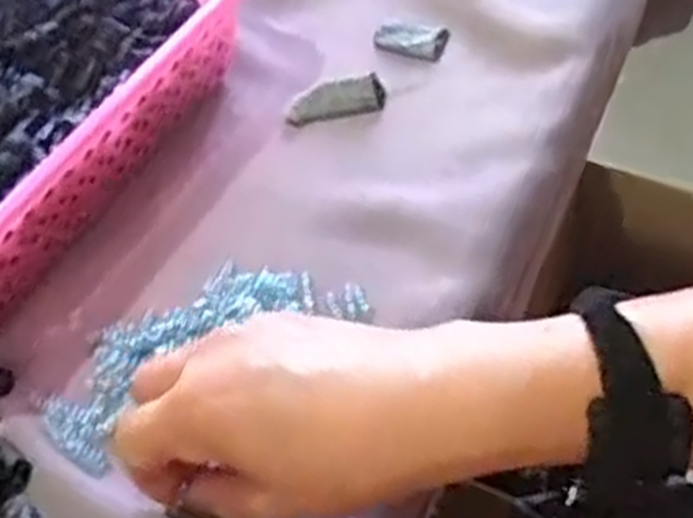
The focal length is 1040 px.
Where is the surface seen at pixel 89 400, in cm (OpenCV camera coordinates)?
(-11.3, 6.1, 47.2)

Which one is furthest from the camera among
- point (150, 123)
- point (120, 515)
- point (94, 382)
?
point (150, 123)

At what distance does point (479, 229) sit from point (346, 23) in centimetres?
20.1

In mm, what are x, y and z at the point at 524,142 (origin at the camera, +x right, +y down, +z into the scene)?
(97, -64, 561)

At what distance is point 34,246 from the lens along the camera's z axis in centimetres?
50.3

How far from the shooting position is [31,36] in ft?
1.888

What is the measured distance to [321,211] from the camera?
1.768ft

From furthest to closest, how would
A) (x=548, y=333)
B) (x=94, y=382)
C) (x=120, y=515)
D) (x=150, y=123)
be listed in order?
(x=150, y=123) → (x=94, y=382) → (x=120, y=515) → (x=548, y=333)

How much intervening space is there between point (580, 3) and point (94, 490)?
0.409 m

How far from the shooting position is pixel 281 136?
593 mm

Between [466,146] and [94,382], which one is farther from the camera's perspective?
[466,146]

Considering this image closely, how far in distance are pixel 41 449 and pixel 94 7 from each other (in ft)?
0.856

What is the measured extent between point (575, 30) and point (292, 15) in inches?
7.07

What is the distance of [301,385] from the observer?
36.2cm

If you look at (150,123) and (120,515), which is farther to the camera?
(150,123)

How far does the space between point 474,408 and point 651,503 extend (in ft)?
0.336

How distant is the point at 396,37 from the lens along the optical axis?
2.078 feet

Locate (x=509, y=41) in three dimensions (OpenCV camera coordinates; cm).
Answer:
(9.8, -13.0, 60.9)

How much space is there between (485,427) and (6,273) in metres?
0.246

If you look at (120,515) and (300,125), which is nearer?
(120,515)

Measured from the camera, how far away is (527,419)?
14.12 inches

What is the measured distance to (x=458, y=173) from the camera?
0.550 metres

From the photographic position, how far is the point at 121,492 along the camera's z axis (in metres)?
0.436
